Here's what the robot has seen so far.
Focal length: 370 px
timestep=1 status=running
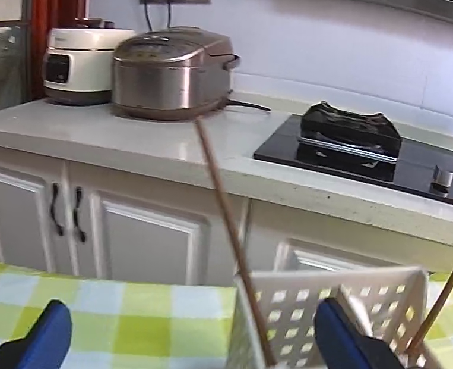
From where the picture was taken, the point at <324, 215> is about 21.7 inches away.
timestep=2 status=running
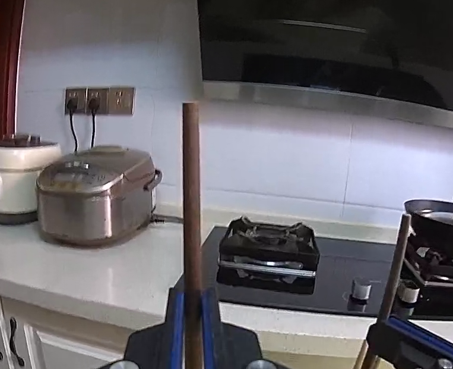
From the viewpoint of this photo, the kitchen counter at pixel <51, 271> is 26.1 inches away.
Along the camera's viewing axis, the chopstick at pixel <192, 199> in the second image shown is 4.9 inches out.
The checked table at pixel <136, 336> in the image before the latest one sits 13.6 inches from the camera.
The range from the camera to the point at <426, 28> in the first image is 34.5 inches.
